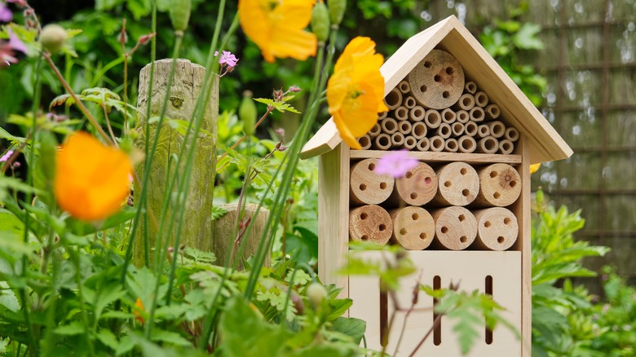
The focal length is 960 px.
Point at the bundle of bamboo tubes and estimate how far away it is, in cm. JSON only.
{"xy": [440, 113], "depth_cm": 86.7}
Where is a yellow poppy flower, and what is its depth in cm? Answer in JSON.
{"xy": [356, 90], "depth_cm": 58.8}
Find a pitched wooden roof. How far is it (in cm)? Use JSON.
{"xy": [476, 72], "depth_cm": 86.3}
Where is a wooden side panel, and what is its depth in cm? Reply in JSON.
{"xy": [333, 217], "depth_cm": 83.9}
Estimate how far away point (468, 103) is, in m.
0.872
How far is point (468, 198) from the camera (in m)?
0.854
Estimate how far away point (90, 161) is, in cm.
47.8
